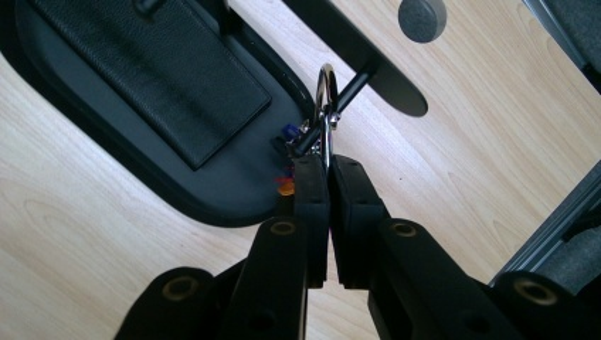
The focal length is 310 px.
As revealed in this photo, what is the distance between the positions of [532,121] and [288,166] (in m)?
0.26

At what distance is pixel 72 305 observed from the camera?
28.6 centimetres

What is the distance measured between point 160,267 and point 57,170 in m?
0.13

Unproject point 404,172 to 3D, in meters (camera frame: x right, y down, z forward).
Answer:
(0.106, 0.002, 0.311)

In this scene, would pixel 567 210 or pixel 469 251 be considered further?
pixel 567 210

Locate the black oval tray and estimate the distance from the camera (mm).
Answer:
(135, 159), 278 mm

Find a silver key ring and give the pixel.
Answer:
[326, 92]

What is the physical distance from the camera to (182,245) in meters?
0.29

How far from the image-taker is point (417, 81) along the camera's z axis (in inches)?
11.91

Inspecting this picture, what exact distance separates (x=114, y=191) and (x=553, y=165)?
44.7 cm

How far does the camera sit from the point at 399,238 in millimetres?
69

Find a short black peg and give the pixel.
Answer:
[340, 106]

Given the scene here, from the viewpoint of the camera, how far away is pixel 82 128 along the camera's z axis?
0.27 m

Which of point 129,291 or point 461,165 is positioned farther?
point 461,165

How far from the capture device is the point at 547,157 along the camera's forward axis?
328 millimetres

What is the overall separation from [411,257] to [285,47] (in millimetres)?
261

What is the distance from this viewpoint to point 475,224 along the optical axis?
32.7 centimetres

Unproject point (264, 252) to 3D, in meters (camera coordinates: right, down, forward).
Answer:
(-0.007, 0.017, 0.064)

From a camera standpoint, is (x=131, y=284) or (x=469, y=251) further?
(x=469, y=251)

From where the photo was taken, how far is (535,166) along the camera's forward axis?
328mm
